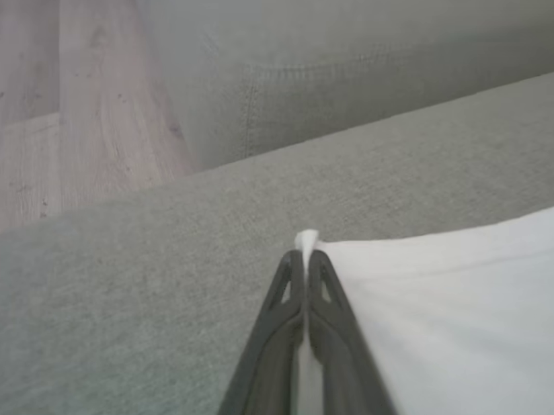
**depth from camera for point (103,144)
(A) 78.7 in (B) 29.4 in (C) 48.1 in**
B

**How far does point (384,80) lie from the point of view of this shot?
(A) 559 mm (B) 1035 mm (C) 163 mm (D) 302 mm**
D

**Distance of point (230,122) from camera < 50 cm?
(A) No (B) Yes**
B

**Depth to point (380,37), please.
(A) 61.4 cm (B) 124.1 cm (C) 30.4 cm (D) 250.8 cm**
C

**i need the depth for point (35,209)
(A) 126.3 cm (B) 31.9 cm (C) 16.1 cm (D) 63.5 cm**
D

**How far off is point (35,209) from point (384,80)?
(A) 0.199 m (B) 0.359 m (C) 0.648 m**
C

